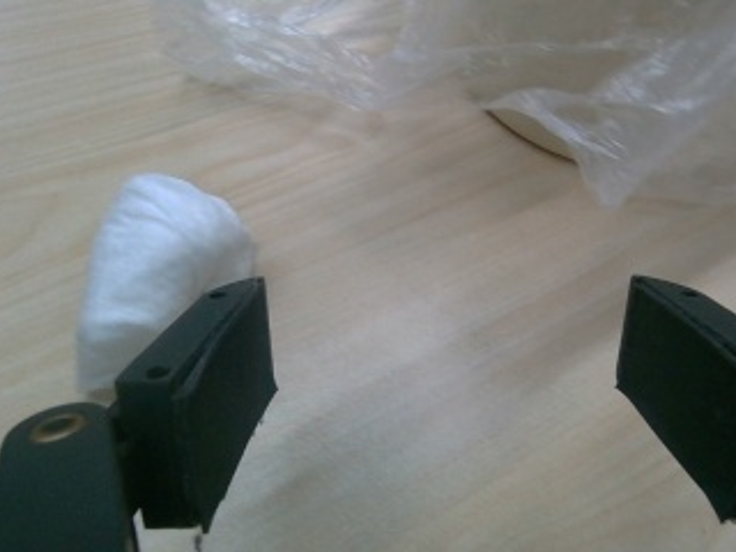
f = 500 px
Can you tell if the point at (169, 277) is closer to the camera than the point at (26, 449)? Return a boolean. False
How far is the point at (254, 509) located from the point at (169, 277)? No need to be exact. It's about 6 cm.
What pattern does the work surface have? Pale wood grain
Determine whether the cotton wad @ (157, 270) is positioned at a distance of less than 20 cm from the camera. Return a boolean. True
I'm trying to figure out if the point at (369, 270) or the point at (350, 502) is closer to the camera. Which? Pretty sure it's the point at (350, 502).
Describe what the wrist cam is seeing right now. The two dark gripper jaws are open over a light surface with nothing between them. A soft white bundle sits behind the left jaw. Crumpled clear plastic lies across the top, partly covering a beige object with a curved edge.
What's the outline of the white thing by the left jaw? Rounded, lumpy bundle
